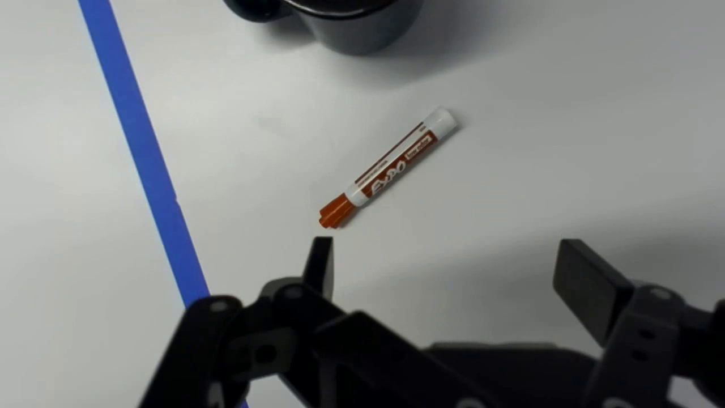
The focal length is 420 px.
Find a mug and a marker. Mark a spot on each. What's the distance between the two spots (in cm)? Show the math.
Mug: pixel (355, 26), depth ≈ 22.7 cm
Marker: pixel (431, 131), depth ≈ 28.6 cm
Difference across the image ≈ 6.9 cm
Depth difference = 28.6 − 22.7 = 5.9 cm
Straight-line distance = √(difference across the image² + depth difference²) = √(6.9² + 5.9²) = 9.1 cm
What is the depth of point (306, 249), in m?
0.318
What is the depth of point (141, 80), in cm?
31.4
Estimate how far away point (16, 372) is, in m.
0.351
